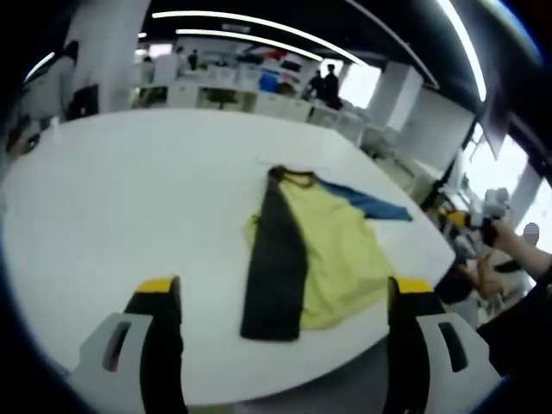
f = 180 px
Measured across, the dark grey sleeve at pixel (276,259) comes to 10.2cm.
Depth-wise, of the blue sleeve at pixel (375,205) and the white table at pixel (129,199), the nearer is the white table.
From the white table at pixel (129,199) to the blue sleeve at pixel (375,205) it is 72.8cm.
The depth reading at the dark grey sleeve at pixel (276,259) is 31.6cm.
